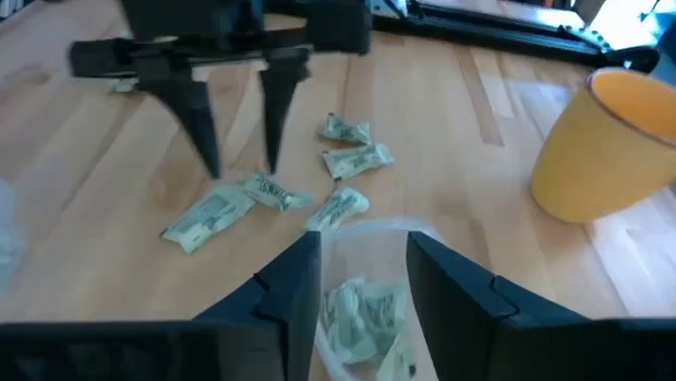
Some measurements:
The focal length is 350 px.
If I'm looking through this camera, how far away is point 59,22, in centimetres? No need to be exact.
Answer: 39 centimetres
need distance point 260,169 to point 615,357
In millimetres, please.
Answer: 271 millimetres
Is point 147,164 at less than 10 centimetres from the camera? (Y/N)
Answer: N
